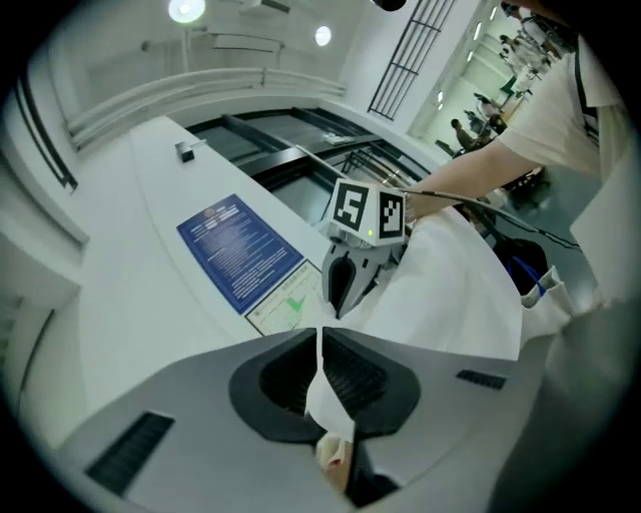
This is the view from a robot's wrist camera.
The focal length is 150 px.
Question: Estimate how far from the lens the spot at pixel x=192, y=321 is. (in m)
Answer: around 0.366 metres

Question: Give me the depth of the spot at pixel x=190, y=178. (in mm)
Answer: around 609 millimetres

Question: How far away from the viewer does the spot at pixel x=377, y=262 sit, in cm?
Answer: around 18.7 centimetres

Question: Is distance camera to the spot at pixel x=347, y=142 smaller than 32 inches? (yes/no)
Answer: no

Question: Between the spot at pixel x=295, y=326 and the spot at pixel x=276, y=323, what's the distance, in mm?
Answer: around 60 millimetres

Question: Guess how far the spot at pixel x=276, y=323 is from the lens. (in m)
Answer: around 0.434 metres

